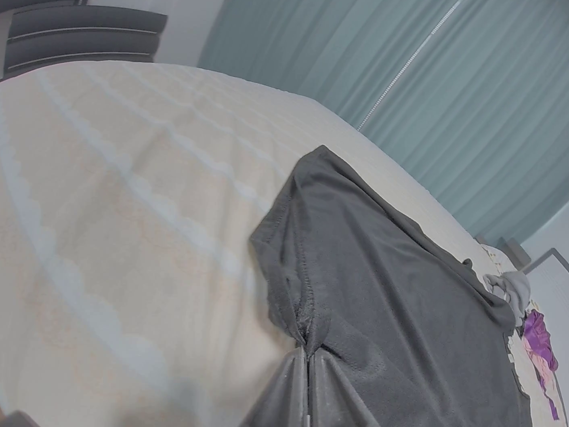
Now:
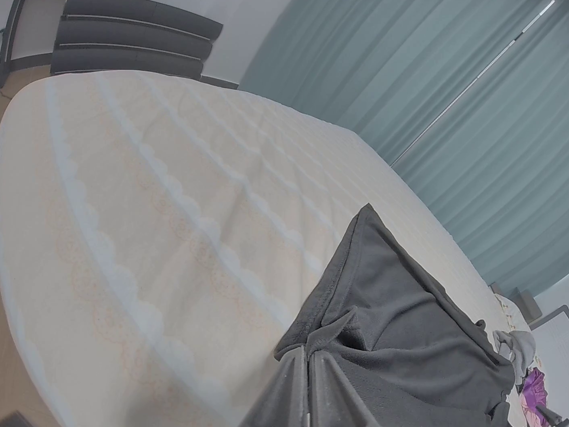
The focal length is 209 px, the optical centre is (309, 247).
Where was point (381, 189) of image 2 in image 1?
[340, 141]
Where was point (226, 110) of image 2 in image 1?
[161, 78]
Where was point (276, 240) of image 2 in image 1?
[198, 170]
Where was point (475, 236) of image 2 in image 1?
[453, 189]
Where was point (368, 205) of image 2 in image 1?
[322, 146]
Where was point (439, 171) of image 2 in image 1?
[407, 128]
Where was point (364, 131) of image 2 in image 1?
[326, 98]
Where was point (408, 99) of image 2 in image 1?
[366, 61]
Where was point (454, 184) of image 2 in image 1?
[424, 139]
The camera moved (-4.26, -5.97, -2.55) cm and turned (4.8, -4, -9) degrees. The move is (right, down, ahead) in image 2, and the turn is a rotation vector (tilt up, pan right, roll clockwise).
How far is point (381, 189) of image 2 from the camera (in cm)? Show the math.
Same point in image 1: (340, 141)
Lens distortion: too large to triangulate
Depth by eye: about 60.4 cm
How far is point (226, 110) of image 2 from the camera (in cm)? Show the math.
Same point in image 1: (161, 78)
Lens distortion: too large to triangulate
Depth by eye: about 31.8 cm
